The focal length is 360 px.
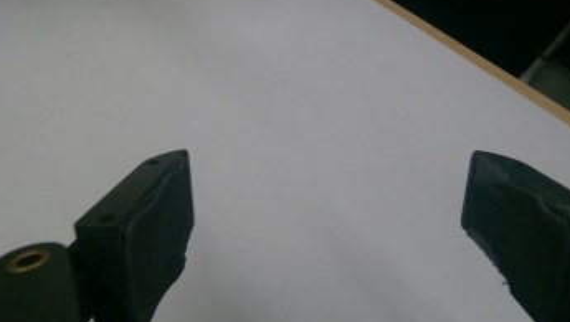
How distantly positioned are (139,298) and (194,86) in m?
0.18

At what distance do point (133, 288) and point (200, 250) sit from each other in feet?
0.29

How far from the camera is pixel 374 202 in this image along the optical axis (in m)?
0.20

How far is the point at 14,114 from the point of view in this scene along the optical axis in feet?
0.59

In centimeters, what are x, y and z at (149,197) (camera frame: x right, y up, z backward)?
(-2.8, -0.7, -7.5)

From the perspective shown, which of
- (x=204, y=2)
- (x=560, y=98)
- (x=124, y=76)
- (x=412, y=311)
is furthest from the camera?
(x=560, y=98)

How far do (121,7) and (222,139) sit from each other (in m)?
0.15

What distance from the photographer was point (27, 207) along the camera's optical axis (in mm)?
149

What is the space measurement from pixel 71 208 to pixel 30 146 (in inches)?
1.66

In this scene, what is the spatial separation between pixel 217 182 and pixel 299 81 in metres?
0.12

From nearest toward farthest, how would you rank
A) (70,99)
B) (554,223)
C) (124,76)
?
(554,223) < (70,99) < (124,76)

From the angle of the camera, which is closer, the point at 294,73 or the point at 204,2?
the point at 294,73

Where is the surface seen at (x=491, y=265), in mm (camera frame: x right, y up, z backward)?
(112, -56, -192)

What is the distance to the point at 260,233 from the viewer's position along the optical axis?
16.9 centimetres

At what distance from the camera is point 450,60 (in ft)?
1.22

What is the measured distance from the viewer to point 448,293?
173mm

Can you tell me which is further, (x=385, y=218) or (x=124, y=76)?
(x=124, y=76)

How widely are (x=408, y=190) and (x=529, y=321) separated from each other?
8.6 centimetres

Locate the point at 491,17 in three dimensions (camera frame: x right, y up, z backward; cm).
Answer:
(83.5, 58.1, -139.5)

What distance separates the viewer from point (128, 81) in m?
0.22

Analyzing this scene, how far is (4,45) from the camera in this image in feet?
0.69

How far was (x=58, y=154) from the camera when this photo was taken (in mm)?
170

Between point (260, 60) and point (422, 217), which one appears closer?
point (422, 217)
